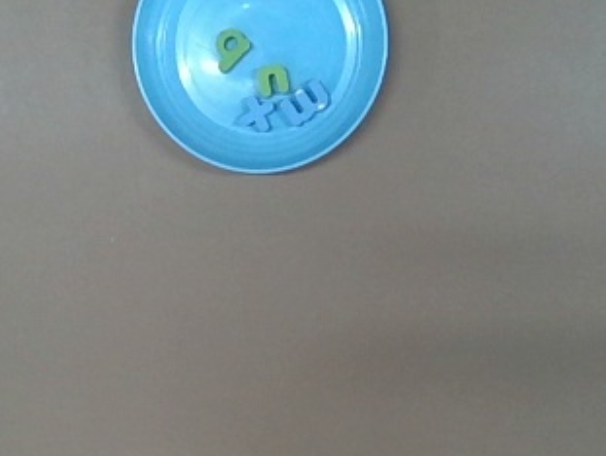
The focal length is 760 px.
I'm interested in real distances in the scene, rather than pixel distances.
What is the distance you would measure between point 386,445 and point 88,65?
1.345ft

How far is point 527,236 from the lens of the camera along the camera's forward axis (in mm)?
646

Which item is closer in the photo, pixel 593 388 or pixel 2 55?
pixel 2 55

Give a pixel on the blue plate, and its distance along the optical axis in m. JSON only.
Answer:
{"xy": [176, 75], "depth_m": 0.605}

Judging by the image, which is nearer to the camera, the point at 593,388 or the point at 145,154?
the point at 145,154

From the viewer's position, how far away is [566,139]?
0.639 m

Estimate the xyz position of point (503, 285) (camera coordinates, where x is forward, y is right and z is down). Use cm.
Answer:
(65.0, 16.7, 4.9)

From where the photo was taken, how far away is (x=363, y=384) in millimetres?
652

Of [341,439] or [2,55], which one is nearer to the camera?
[2,55]

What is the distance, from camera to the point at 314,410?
653 millimetres

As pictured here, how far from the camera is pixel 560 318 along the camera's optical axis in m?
0.655

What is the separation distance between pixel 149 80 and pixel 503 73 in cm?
28.6

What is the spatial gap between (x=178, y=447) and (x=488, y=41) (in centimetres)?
42.9

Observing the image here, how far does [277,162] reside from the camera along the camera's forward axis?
60.8 centimetres

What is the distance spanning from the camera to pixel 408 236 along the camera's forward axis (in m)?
0.640

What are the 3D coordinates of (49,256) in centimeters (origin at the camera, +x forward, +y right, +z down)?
(62.6, -21.6, 2.4)

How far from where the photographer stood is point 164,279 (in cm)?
63.3

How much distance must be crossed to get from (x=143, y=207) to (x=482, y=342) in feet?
1.014
